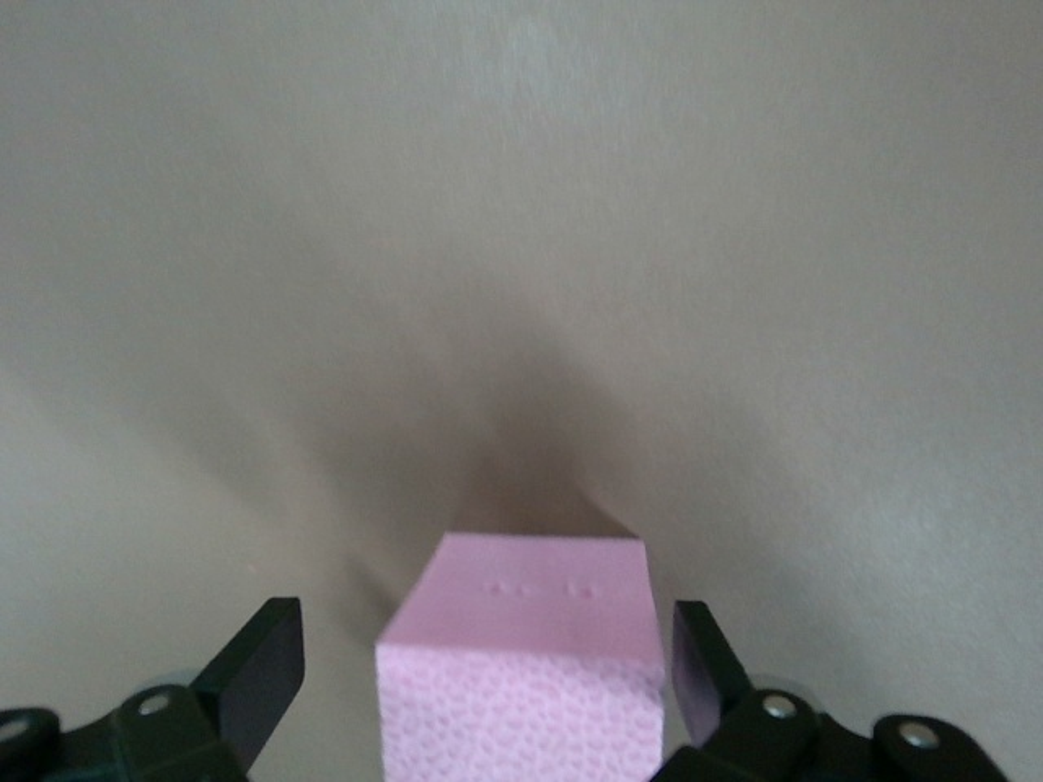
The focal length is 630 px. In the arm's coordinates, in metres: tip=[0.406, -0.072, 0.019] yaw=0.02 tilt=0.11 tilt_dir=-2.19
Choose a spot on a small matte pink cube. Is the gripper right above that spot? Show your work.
Small matte pink cube: pixel (519, 658)
Going straight down, the gripper lands at: (487, 636)
Offset right in the picture ≈ 0.011 m
Offset up in the picture ≈ 0.015 m, after correcting for the viewing angle (in raw pixels, the point is below the landing spot)
Picture right, in the arm's axes = (cos(yaw), sin(yaw)) = (cos(0.02), sin(0.02)) = (1.000, 0.020)
Picture up, in the arm's axes = (-sin(yaw), cos(yaw)) = (-0.020, 1.000)
Move = offset right × picture right + offset up × picture up = 0.011 × (1.000, 0.020) + 0.015 × (-0.020, 1.000) = (0.011, 0.015) m
New position = tip + move = (0.406, -0.072) + (0.011, 0.015) = (0.417, -0.057) m
Distance to move = √(0.011² + 0.015²) = 0.019 m
Lined up (within 0.02 m)? 0.019 < 0.02, so yes
